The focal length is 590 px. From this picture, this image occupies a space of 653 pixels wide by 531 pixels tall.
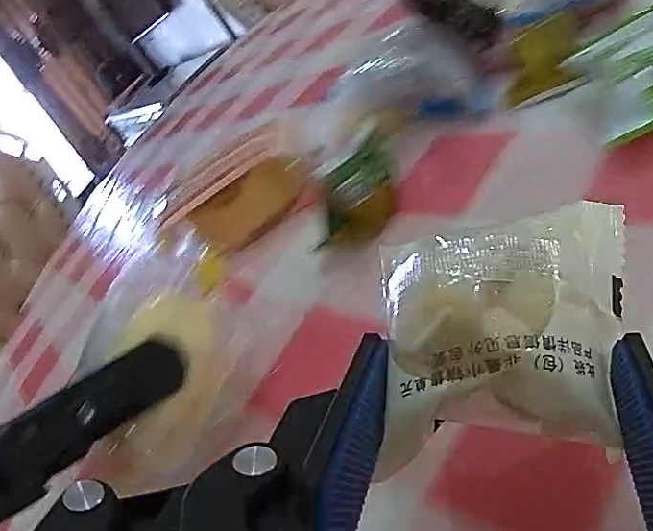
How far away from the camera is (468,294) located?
118mm

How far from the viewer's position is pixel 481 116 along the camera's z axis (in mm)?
299

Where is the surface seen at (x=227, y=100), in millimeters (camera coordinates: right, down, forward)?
(-128, -195, 699)

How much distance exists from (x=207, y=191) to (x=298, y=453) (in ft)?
0.88

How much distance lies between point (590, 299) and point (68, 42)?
18.719 ft

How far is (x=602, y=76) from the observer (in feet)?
0.70

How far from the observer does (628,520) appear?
12.4cm

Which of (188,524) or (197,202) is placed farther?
(197,202)

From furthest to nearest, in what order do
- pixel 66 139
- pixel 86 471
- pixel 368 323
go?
pixel 66 139 → pixel 368 323 → pixel 86 471

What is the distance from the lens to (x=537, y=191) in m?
0.23

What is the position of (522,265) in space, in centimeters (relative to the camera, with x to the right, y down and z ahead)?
(4.1, 0.0, 11.9)

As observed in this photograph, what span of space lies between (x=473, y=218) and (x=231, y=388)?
0.452 feet

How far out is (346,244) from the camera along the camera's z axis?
0.971 ft

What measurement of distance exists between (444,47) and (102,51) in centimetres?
548.4

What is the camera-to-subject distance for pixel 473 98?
292mm

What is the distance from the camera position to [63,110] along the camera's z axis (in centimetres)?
488.2

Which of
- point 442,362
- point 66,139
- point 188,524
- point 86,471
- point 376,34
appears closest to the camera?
point 188,524

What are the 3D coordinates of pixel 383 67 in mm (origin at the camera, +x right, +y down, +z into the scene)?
(27, -103, 296)

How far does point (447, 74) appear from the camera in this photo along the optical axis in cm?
29.0

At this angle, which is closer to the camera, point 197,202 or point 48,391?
point 197,202

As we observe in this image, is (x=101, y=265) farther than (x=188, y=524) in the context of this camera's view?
Yes

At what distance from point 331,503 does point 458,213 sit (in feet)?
0.63

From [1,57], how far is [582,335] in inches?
220.65
